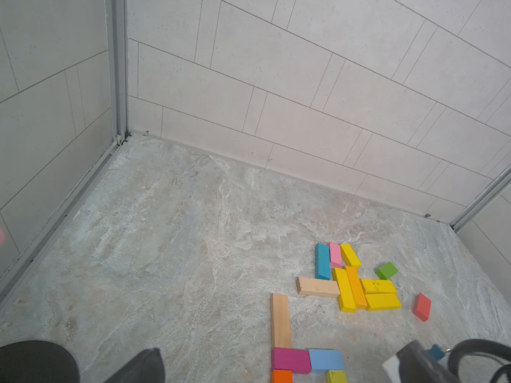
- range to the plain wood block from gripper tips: 34 centimeters.
